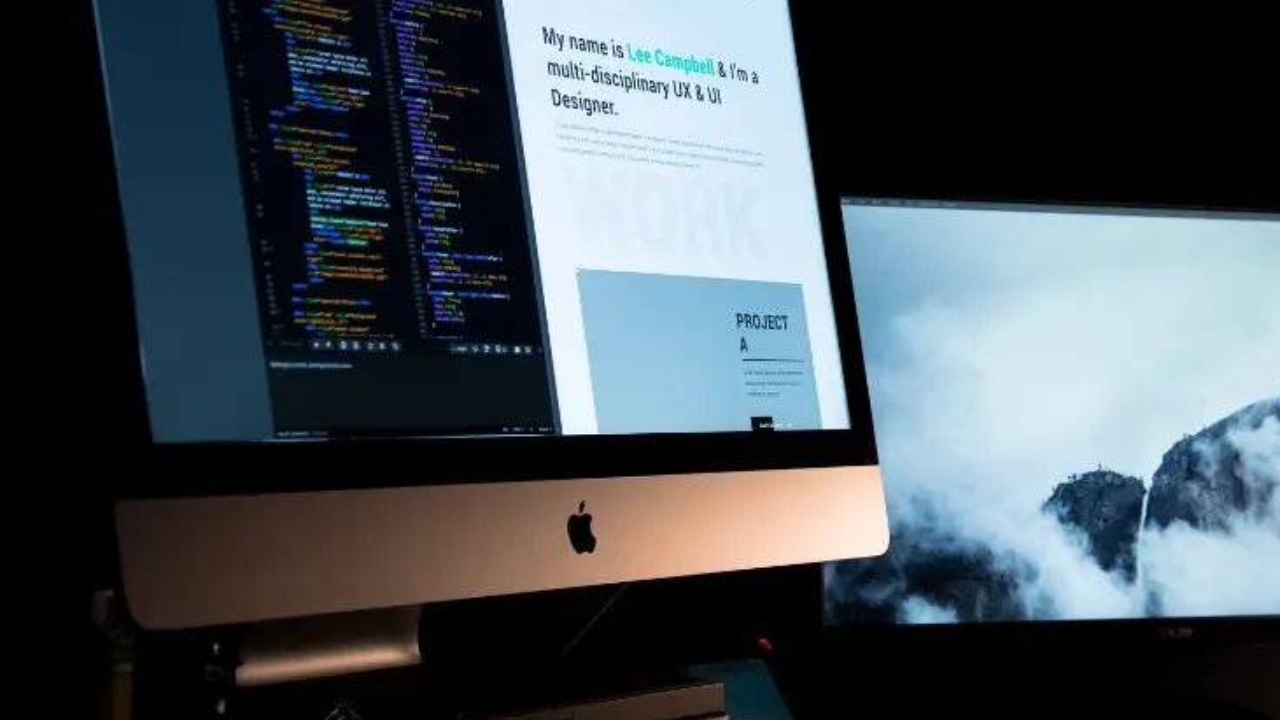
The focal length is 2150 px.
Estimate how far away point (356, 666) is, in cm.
189.4
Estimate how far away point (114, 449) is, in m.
1.708
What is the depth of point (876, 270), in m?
2.611
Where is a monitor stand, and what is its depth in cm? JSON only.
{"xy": [328, 645], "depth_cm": 188.4}
